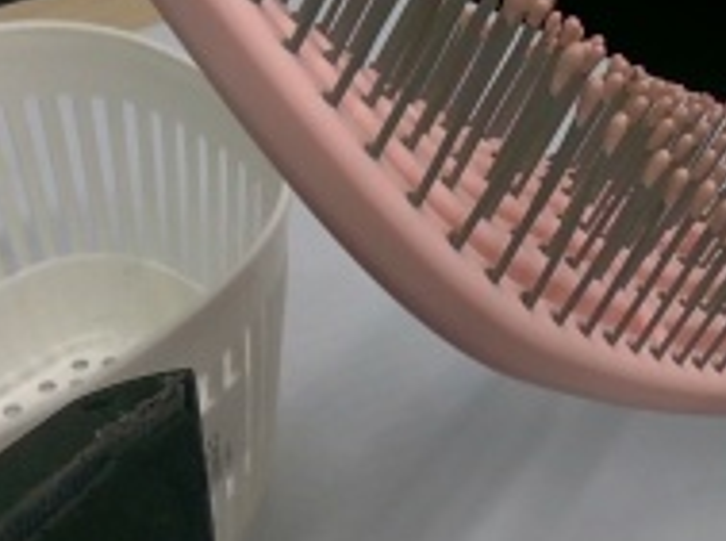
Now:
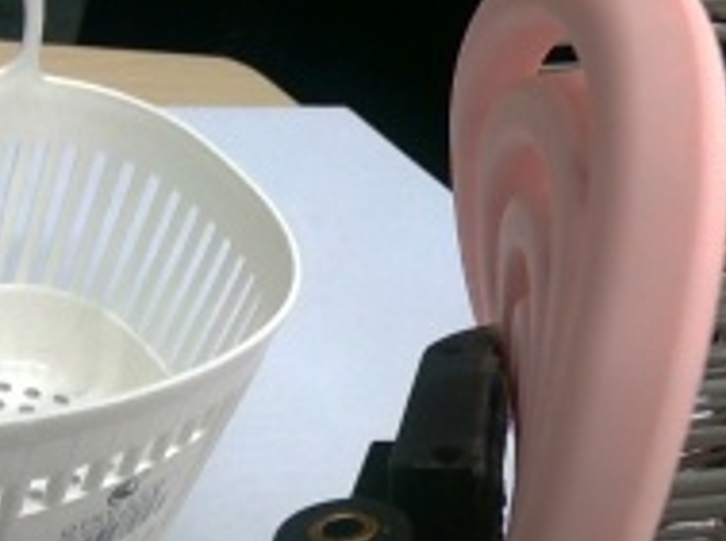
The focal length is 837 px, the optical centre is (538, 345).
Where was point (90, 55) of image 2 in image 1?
out of view
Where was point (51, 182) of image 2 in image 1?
[28, 144]
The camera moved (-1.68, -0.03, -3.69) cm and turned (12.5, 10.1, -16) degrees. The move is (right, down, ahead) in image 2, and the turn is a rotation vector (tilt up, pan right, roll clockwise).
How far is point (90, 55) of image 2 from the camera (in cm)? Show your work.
Match in image 1: out of view, so can't triangulate
Estimated depth ≈ 51.5 cm
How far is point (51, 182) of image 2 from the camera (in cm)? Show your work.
Match in image 1: (28, 144)
Lens distortion: small
Corrected for the turn = (28, 144) rotated by (-12.5, -10.1, 16) degrees = (-107, 152)
Shift in x = -107 − 51 = -158 px
Pixels from centre = -107 − 538 = -645 px
Depth = (focal length × move right − pixels from centre × move ahead) ÷ shift = (837 × (-1.68) − (-645) × (-3.69)) ÷ (-158) = (-1406.16 − 2380.05) ÷ (-158) = -3786.21 ÷ (-158) = 24.0 cm
